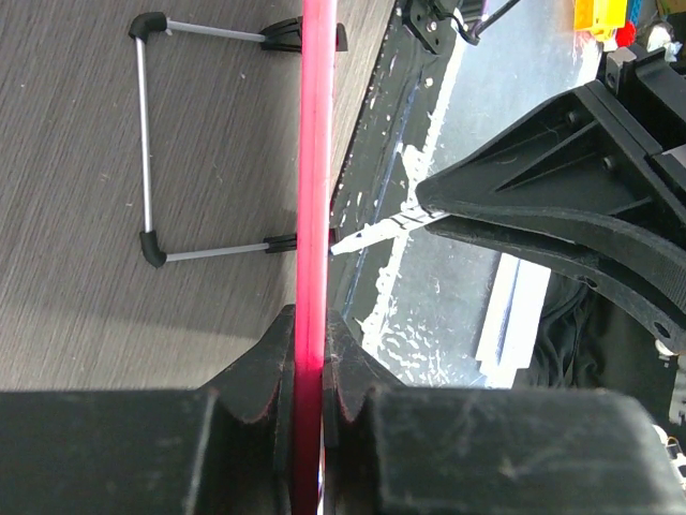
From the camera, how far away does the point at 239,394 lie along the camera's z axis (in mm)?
77

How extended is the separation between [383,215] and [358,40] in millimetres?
168

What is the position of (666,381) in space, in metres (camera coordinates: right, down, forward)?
(0.704, 0.270, 1.045)

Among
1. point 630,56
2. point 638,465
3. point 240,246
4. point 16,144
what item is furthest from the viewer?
point 240,246

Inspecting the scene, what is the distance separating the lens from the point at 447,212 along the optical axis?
0.216 m

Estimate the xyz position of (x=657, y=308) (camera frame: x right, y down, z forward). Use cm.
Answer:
(11.6, 1.9, 17.7)

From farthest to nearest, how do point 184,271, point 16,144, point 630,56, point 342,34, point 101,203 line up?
point 342,34 → point 184,271 → point 101,203 → point 16,144 → point 630,56

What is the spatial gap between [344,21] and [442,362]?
0.438 meters

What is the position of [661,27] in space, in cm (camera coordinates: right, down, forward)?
(183.1, -132.6, 277.0)

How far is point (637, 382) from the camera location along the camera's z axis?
42.45 inches

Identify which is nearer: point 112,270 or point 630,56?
point 630,56

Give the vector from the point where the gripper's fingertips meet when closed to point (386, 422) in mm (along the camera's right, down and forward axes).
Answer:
(15, -7, -116)

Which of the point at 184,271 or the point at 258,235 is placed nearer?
the point at 184,271

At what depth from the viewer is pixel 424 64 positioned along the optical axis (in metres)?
0.502

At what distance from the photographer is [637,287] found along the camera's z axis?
0.598ft

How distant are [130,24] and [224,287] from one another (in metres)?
0.188

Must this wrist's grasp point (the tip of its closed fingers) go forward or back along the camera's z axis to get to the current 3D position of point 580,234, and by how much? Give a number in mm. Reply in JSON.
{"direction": "forward", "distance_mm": 32}

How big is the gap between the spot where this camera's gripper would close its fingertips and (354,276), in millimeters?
322

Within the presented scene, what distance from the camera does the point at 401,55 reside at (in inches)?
18.60

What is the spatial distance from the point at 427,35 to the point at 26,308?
0.441 metres

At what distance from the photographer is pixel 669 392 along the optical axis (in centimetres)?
104.0

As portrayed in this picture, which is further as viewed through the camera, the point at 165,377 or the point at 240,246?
the point at 240,246

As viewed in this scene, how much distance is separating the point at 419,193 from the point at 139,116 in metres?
0.185

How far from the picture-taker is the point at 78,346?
27.9 cm

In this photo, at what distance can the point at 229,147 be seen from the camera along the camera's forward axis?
1.112ft

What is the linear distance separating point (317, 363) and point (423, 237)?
1.535 ft

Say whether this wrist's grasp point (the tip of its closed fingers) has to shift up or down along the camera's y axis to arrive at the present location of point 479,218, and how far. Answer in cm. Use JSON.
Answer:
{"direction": "up", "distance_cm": 3.6}
